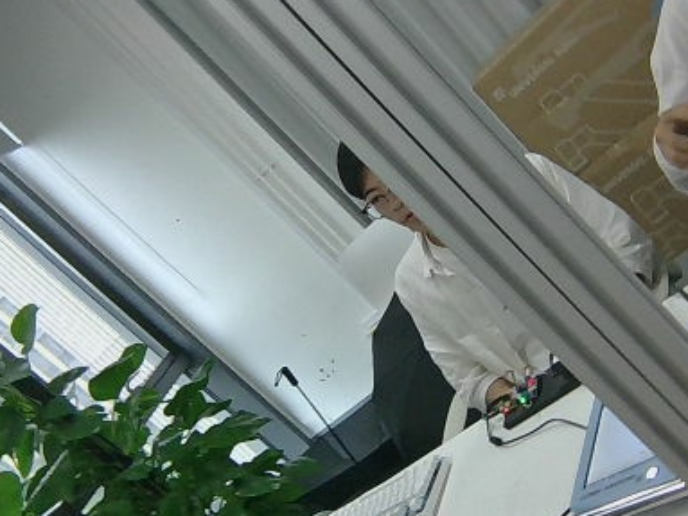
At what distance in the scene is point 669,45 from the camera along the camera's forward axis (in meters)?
1.43

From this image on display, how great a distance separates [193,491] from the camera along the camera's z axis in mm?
2941

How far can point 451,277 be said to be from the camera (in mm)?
1641

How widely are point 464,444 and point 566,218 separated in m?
0.97

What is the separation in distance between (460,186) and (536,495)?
729 mm

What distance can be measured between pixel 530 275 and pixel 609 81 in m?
2.51

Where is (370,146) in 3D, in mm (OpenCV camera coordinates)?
(15, -60, 448)

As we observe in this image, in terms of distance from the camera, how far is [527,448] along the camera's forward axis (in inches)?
46.17

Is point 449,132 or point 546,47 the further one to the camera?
point 546,47

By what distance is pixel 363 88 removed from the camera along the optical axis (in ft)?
1.43

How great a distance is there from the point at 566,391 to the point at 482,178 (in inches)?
33.19

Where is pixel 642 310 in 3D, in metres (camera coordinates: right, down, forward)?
(0.164, 0.029, 0.450)

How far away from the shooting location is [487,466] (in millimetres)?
1224

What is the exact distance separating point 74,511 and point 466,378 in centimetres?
98.0

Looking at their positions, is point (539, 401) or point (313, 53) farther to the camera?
point (539, 401)

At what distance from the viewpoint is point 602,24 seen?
8.901ft

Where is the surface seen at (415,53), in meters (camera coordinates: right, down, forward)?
(0.037, -0.105, 0.428)

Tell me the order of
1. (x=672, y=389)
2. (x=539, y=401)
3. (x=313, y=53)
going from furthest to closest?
(x=539, y=401)
(x=672, y=389)
(x=313, y=53)

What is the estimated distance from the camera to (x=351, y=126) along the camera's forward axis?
0.45m

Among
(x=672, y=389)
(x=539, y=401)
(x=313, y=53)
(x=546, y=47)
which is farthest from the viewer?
(x=546, y=47)

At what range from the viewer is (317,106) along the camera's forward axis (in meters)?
0.44

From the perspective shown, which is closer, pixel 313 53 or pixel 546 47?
pixel 313 53

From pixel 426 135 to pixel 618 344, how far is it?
0.16 metres
